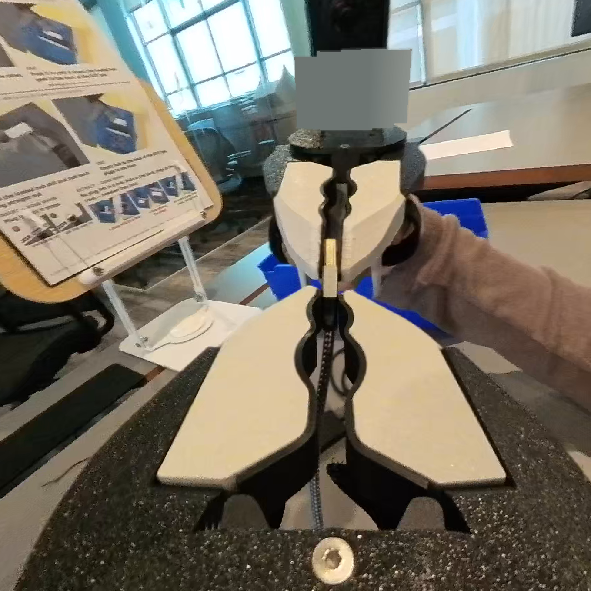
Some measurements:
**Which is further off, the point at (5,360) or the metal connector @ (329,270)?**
The point at (5,360)

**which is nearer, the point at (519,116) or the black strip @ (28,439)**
The black strip @ (28,439)

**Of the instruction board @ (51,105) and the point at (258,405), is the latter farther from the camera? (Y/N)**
N

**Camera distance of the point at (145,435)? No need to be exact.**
Roughly 7 cm

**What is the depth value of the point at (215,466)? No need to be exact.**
Roughly 6 cm

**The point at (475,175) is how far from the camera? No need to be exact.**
Roughly 74 cm

